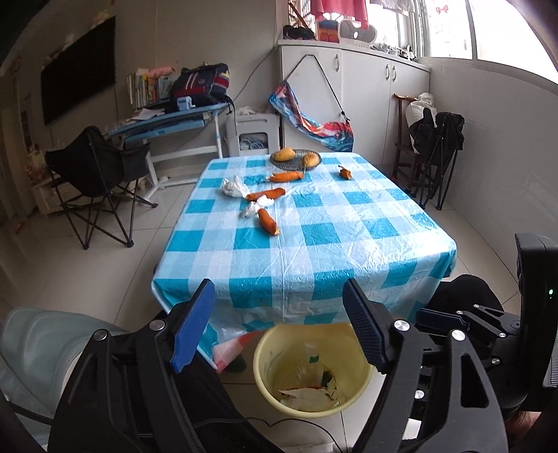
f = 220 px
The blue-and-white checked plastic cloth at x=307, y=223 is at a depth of 36.3 centimetres.
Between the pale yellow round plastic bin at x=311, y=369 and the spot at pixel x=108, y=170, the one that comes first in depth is the pale yellow round plastic bin at x=311, y=369.
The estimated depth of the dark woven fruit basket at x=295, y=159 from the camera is 61.3 centimetres.
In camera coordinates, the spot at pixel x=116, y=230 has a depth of 107.1 centimetres.
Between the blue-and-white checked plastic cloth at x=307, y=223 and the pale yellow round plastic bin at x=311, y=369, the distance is 35.2 centimetres.
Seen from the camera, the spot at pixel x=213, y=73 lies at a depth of 98.3 centimetres.
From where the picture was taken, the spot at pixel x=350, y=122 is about 132.7 centimetres away.
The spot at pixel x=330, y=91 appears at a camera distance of 118.6 centimetres.
